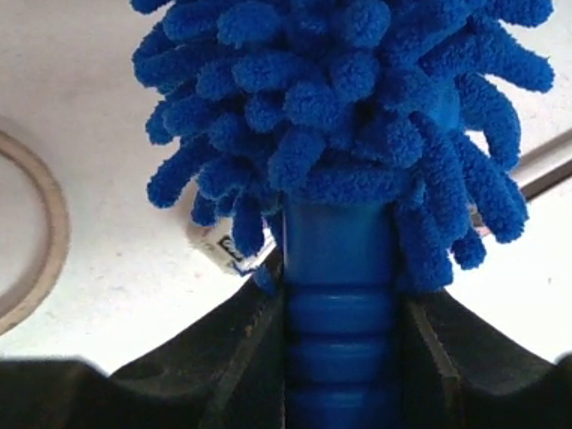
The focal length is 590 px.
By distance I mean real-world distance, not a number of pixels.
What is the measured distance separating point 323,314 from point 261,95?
0.044 meters

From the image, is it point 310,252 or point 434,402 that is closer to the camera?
point 434,402

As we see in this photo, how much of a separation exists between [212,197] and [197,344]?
0.040 m

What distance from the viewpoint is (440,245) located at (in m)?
0.110

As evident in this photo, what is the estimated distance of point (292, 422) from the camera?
0.118 metres

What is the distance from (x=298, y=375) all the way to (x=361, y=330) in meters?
0.015

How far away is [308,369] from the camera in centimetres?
11.6

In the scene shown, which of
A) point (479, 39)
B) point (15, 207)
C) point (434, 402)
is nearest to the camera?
point (434, 402)

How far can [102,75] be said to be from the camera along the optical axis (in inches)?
10.76

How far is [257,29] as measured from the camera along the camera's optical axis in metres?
0.107

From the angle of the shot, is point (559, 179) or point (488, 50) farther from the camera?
point (559, 179)

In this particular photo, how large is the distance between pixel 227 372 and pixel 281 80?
0.055 meters

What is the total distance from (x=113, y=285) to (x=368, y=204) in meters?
0.187

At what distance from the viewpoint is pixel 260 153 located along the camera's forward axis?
118mm

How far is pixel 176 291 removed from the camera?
0.922 ft

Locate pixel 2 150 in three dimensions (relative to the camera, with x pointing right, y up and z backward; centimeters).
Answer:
(-11.7, 2.7, -25.6)

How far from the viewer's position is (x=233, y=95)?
0.117m

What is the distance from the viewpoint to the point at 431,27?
9.9 centimetres

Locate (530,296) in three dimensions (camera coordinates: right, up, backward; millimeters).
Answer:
(143, -48, -333)

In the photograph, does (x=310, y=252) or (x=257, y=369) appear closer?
(x=257, y=369)

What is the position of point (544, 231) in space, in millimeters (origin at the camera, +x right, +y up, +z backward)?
(153, -10, -337)

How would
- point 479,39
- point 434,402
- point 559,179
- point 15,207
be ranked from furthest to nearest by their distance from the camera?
point 559,179
point 15,207
point 479,39
point 434,402

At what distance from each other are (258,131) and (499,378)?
65mm
